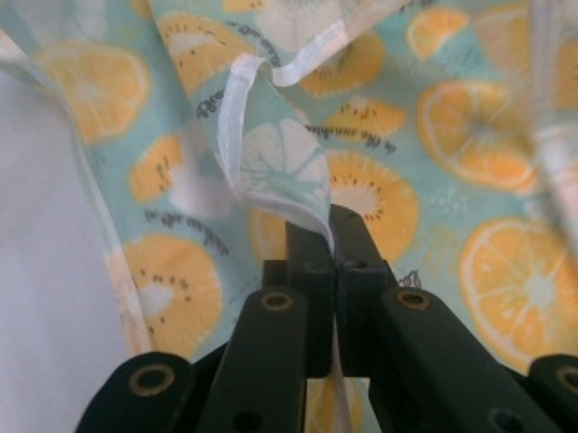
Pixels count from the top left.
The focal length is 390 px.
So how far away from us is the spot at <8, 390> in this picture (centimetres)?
about 13.0 cm
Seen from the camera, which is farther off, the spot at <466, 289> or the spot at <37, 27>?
the spot at <37, 27>
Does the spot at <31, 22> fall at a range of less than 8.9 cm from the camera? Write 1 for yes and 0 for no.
0
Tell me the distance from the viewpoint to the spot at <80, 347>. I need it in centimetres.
about 13.0 cm
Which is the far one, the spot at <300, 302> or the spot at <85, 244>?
the spot at <85, 244>
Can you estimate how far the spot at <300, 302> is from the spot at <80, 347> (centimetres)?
about 9.6 cm
